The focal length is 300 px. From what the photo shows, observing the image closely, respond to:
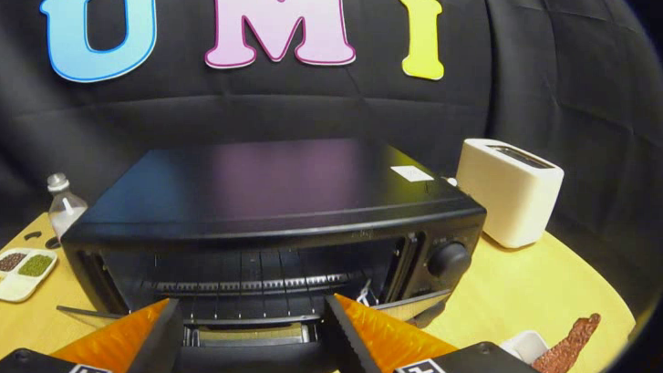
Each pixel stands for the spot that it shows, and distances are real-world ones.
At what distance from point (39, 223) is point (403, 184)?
72.9 cm

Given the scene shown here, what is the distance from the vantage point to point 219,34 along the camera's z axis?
0.539 metres

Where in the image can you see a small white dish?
(524,343)

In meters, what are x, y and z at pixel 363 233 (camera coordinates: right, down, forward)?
(0.021, 0.034, 0.190)

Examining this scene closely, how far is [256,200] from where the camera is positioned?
0.690ft

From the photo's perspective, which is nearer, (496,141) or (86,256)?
(86,256)

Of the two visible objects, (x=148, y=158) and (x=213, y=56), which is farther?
(x=213, y=56)

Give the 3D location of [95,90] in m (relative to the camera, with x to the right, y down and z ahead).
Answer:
(-0.509, -0.255, 0.478)

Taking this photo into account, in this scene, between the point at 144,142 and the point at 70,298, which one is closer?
the point at 70,298

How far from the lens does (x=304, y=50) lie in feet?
2.033

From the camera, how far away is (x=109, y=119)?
51.9cm

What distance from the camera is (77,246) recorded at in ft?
0.464

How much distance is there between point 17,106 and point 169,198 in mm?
669

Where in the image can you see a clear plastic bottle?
[65, 206]

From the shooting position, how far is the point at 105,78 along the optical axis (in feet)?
1.568

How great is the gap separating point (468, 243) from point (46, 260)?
0.588 metres

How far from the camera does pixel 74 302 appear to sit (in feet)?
0.866

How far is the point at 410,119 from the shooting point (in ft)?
2.587

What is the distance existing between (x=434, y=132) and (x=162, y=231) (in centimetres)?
82.0
